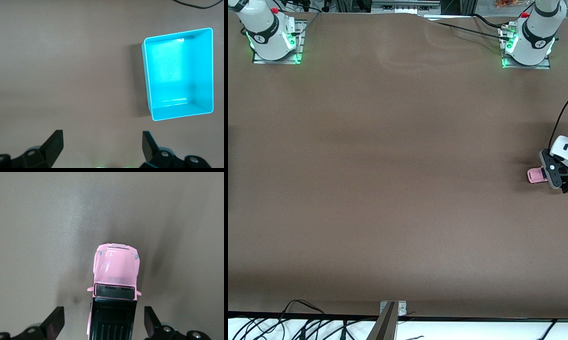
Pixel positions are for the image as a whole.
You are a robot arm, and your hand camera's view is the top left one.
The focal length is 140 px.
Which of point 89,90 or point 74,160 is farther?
point 74,160

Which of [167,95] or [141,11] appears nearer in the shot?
[141,11]

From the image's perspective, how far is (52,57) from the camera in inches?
23.21

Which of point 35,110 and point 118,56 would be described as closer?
point 118,56

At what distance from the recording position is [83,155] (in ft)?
2.238

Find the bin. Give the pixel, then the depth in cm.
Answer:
(147, 80), 54.3 cm

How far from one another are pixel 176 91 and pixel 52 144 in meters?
0.595

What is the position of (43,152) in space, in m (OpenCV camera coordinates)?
(-0.058, 0.057, 0.112)

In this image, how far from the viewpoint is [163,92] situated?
24.00 inches

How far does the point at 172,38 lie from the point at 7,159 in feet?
2.006

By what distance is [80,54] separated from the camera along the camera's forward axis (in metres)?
0.585

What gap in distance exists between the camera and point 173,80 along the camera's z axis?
59.8 centimetres

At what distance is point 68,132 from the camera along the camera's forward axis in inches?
25.89

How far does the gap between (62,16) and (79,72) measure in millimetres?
241

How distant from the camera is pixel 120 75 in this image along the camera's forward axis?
0.601m

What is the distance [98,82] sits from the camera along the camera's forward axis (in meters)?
0.608

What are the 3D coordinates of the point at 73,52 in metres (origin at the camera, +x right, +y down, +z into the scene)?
(-0.168, -0.139, 0.584)

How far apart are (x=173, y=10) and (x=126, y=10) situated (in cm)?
19.3
